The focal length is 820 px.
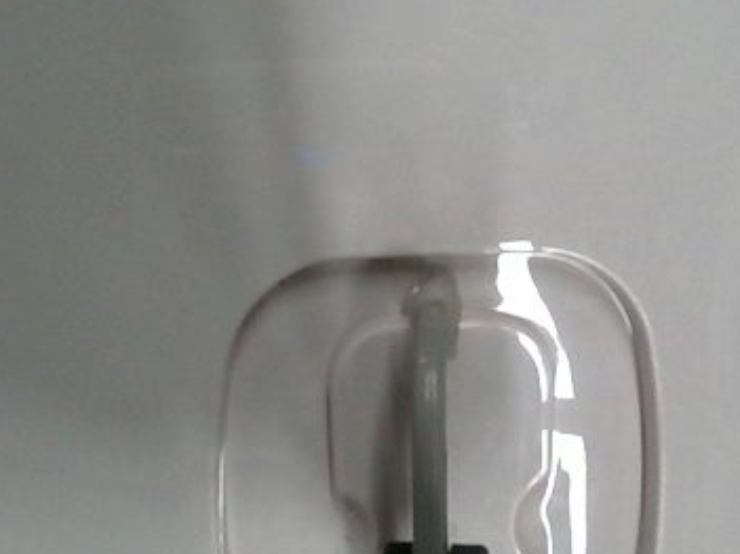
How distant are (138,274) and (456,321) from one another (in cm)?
7.5

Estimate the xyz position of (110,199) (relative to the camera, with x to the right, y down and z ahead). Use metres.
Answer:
(-0.058, -0.018, 0.198)

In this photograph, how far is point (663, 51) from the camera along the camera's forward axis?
192 mm

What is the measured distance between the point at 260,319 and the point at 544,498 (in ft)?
0.279

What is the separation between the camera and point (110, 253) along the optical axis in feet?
0.654

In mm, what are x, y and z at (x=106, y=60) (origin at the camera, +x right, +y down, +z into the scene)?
(-57, -47, 191)

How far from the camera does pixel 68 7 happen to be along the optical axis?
0.616 ft

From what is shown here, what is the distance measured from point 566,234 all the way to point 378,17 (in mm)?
68

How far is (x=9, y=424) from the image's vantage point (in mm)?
204

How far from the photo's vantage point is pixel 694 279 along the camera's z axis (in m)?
0.203

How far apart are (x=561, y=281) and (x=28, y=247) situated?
12.5 cm

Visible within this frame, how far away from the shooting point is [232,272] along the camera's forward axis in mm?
198

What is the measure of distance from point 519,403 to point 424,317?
37 millimetres

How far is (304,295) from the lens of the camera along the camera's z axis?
0.199m

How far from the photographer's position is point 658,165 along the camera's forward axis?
0.198m

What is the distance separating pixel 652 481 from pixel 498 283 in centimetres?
7.0

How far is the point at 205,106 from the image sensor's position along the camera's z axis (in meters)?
0.192

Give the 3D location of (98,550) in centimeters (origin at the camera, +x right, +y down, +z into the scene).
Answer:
(-6.6, 6.8, 20.8)
